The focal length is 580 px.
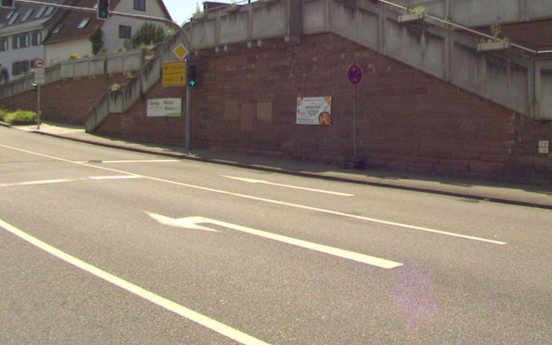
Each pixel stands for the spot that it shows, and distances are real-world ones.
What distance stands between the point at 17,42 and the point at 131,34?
16.8m

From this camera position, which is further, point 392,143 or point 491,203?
point 392,143

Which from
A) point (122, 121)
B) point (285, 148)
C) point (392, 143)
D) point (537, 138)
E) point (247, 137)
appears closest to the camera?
point (537, 138)

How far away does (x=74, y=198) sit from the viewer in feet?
35.6

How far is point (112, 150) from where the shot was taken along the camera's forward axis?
2631cm

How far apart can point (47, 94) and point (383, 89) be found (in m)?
37.4

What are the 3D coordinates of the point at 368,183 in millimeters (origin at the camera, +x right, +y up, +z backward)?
(2241, -259, -13782)

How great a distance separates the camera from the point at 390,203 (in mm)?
10962

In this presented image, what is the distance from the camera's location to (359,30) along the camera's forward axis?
16.1 m

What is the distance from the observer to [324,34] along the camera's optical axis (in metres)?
17.4

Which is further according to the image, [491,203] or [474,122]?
[474,122]

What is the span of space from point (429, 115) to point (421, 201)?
395 centimetres

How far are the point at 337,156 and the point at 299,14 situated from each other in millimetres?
4747

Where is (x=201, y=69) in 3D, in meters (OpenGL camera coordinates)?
(-3.01, 4.09, -23.52)

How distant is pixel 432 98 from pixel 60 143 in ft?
76.0

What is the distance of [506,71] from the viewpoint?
40.9 ft

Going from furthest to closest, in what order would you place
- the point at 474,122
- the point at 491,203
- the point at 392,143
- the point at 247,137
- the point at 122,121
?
the point at 122,121
the point at 247,137
the point at 392,143
the point at 474,122
the point at 491,203

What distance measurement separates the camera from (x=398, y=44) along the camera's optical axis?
1494 centimetres

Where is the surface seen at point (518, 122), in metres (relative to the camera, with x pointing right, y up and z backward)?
(5.45, 1.09, -12.53)

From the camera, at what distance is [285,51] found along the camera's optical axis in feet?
62.7

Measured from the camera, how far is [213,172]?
17.5 metres

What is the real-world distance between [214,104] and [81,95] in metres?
22.1
